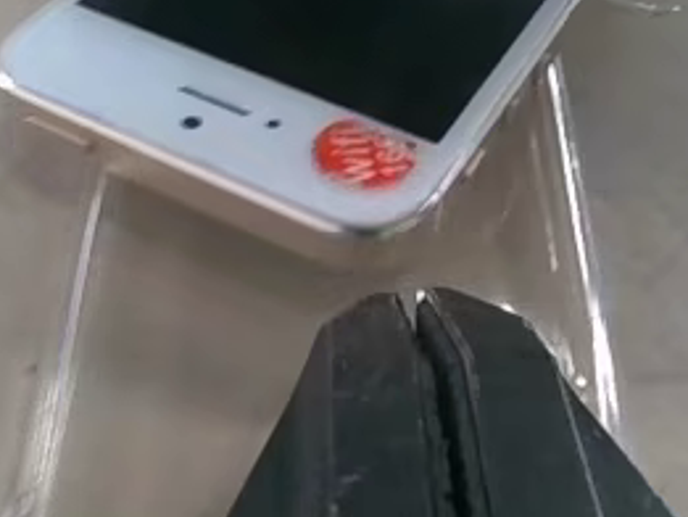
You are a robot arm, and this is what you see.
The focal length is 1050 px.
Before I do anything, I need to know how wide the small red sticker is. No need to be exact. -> A gripper closing on the small red sticker needs an opening of about 1 centimeter.
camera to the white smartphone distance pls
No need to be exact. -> The camera is separated from the white smartphone by 12 centimeters.
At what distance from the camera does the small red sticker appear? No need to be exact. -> Along the camera's viewing axis, the small red sticker is 11 centimeters out.
